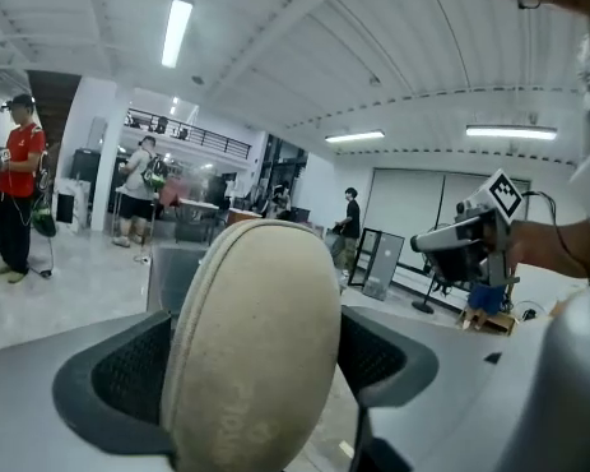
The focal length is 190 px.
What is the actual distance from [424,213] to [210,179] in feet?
16.509

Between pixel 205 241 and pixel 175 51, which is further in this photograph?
pixel 205 241

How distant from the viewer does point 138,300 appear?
4.202ft

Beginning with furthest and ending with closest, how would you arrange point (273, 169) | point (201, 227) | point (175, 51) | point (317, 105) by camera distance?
point (273, 169) > point (201, 227) > point (317, 105) > point (175, 51)

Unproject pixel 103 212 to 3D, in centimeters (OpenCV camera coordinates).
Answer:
(-312.6, -33.0, 219.8)

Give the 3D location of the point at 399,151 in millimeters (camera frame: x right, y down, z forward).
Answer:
(2501, -1893, 4121)

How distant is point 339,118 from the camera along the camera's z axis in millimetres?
3210

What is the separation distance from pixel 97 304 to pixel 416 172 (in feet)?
18.723

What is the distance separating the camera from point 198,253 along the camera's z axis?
0.827 m

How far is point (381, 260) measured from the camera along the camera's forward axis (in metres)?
3.071

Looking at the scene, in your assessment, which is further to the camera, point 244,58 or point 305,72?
point 305,72

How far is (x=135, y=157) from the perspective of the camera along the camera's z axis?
1.983m

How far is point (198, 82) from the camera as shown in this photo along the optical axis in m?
1.986

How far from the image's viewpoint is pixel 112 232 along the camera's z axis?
2216mm

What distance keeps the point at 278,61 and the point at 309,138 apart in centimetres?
263.1

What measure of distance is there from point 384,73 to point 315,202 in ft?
13.718

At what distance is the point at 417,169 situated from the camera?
13.179 feet
